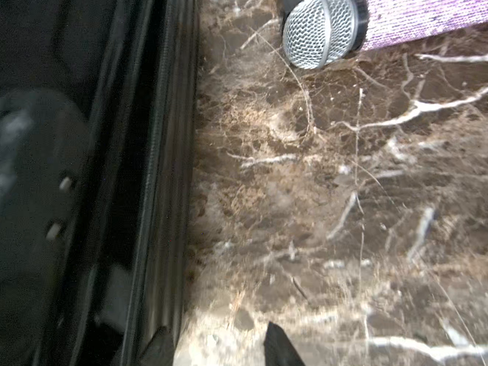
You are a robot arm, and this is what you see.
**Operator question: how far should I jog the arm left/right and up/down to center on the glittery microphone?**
144 mm to the right, 121 mm up.

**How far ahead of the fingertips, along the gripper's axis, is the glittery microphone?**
163 mm.

